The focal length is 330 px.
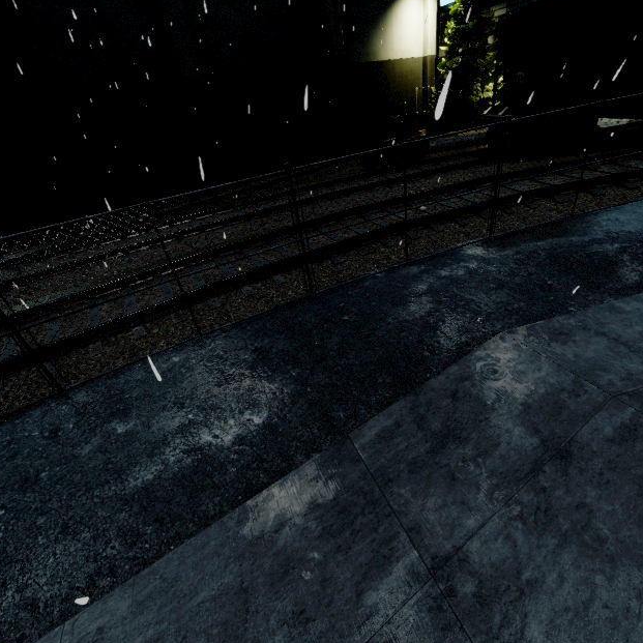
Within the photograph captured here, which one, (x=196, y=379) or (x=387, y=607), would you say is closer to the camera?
(x=387, y=607)

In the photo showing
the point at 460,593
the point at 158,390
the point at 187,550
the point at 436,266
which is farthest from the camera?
the point at 436,266

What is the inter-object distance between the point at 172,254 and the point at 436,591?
372 inches

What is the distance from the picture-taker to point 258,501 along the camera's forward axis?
106 inches

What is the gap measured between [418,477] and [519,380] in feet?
5.07

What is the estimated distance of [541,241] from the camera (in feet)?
21.0

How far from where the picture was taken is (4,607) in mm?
2505

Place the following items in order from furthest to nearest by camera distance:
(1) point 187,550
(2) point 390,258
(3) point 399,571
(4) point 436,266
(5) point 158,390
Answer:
(2) point 390,258
(4) point 436,266
(5) point 158,390
(1) point 187,550
(3) point 399,571

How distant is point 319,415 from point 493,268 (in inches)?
170

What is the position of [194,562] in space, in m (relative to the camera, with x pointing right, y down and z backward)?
(-0.92, 1.75, -2.39)

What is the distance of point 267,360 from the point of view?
456 centimetres

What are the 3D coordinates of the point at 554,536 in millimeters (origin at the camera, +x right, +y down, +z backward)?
(1537, 1424, -2187)

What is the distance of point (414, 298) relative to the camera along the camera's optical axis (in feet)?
17.5

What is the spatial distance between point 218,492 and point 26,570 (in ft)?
5.13

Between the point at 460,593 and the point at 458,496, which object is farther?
the point at 458,496

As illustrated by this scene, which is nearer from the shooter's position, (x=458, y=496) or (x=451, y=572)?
(x=451, y=572)

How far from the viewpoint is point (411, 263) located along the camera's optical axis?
648cm

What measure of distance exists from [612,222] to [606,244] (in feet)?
4.09

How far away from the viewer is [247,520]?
8.50 feet

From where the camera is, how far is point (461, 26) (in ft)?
72.3

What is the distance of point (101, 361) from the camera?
5.04 metres

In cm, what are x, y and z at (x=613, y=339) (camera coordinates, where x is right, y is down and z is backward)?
(320, 20, -364)

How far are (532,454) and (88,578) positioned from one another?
3703 millimetres
